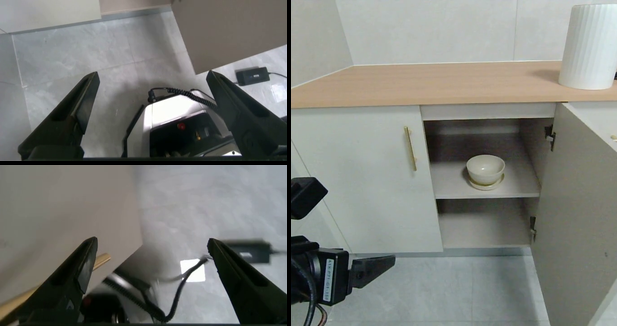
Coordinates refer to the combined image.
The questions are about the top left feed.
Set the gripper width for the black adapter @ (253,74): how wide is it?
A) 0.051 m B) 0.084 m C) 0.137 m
B) 0.084 m

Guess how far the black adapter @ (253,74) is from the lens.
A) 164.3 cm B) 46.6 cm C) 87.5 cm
C) 87.5 cm

